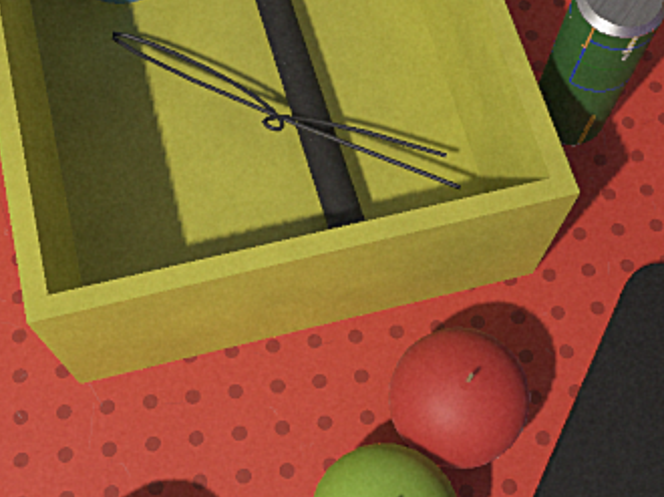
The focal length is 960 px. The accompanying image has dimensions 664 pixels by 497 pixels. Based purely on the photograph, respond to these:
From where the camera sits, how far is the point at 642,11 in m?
0.553

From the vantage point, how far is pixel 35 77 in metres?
0.638

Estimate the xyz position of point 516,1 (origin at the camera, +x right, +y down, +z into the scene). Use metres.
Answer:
(0.137, -0.183, 0.717)

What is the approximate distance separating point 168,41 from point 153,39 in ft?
0.034

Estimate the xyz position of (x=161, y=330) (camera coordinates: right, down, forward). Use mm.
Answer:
(-98, 47, 549)

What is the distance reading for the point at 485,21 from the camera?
0.573 meters

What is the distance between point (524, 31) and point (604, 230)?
0.540 ft

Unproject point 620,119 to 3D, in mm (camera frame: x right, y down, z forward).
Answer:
(204, -91, 680)

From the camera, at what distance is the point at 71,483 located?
0.574 m

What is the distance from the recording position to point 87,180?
2.132 ft

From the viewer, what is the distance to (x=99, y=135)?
663 millimetres

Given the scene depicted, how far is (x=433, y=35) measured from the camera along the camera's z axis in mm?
692

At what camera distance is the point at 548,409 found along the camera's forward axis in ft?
1.960

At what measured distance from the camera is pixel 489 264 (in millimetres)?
594
